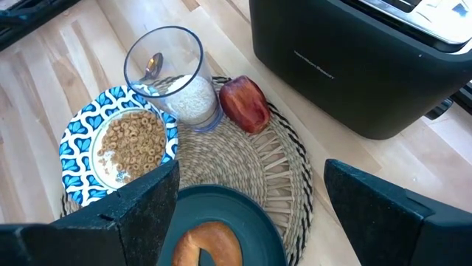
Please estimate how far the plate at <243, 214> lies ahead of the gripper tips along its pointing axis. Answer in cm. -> Still 15.9 cm.
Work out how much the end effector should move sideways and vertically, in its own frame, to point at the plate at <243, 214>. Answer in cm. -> Shift 0.1 cm to the right and 15.6 cm down.
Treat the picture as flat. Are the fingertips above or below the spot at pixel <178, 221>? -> In the picture, the fingertips are above the spot at pixel <178, 221>.
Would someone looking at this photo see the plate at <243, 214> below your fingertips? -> Yes.
